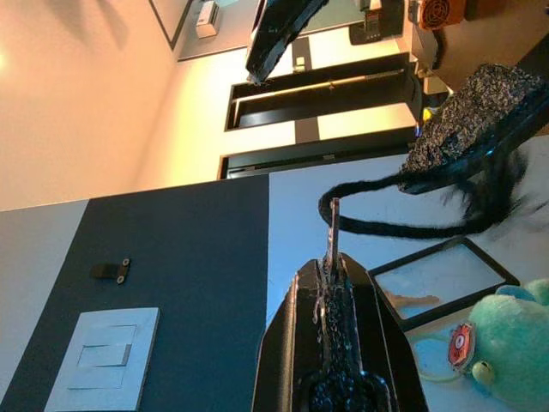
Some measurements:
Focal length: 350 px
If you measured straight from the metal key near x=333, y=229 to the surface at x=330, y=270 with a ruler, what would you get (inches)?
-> 0.5 in.
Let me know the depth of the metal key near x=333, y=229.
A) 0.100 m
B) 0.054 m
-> A
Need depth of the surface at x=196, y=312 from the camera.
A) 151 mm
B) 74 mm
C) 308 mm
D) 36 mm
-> C
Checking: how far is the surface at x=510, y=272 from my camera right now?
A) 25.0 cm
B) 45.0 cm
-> A
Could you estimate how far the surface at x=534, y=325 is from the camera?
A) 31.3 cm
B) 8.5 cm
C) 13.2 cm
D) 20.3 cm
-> D
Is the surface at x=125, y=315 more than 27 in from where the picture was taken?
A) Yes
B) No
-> B
